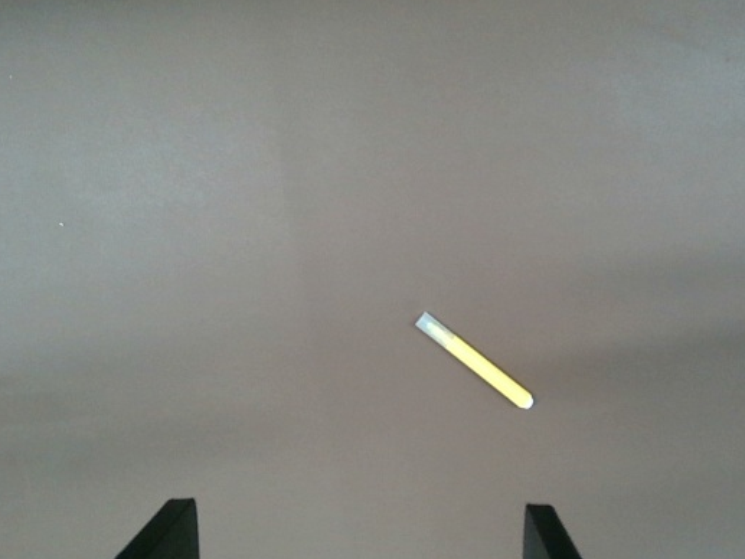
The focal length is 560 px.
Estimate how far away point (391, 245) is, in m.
0.502
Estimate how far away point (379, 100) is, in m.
0.477
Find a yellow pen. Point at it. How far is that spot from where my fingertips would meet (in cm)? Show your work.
Where the fingertips would meet: pixel (366, 515), depth ≈ 16.4 cm
Yellow pen: pixel (474, 360), depth ≈ 50.9 cm
Forward = object depth − fingertip depth = 50.9 − 16.4 = 34.5 cm
Right of the fingertips ≈ 7.6 cm
Down from the fingertips ≈ -1.5 cm
Straight-line distance = √(forward² + right² + down²) = √(34.5² + 7.6² + (-1.5)²) = 35.4 cm
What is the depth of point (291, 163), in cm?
49.1
